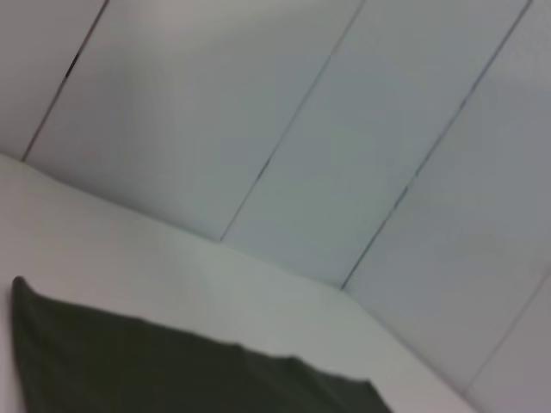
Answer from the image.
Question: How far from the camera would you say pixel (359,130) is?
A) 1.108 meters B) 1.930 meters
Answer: A

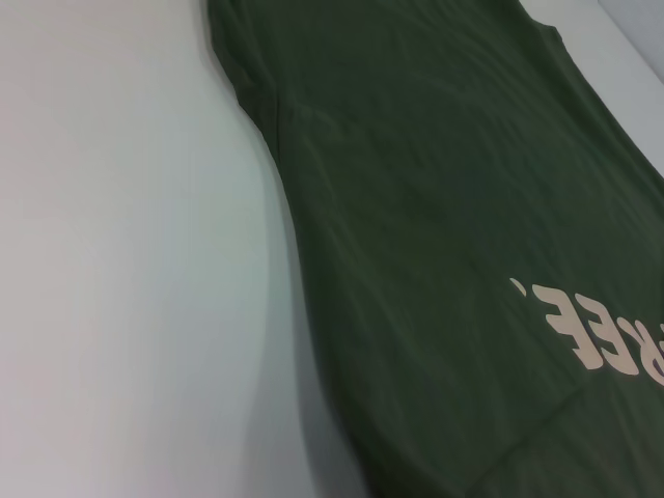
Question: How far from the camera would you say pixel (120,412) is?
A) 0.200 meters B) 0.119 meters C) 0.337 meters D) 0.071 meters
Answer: A

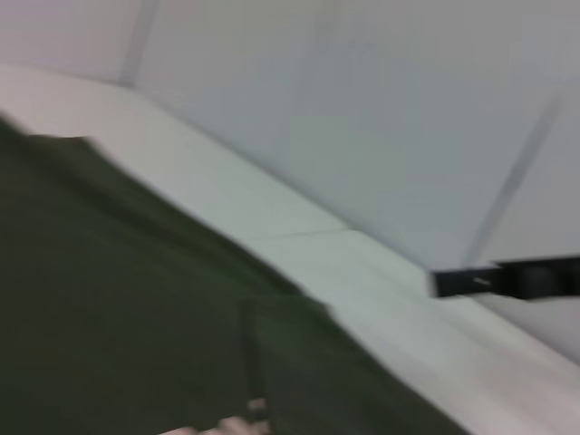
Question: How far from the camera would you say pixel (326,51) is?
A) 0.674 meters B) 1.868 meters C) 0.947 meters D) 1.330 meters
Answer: C

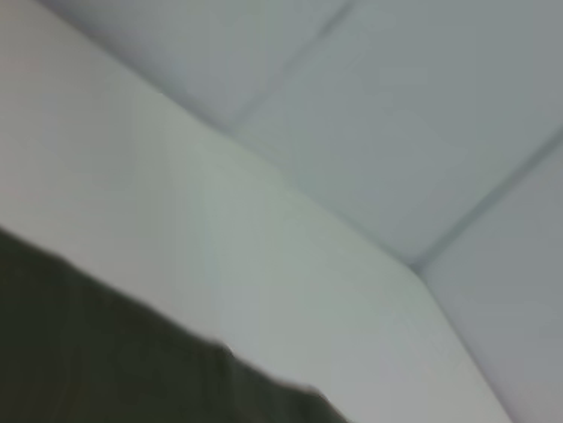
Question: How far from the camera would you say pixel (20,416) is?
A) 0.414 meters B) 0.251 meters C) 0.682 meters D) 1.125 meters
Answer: A

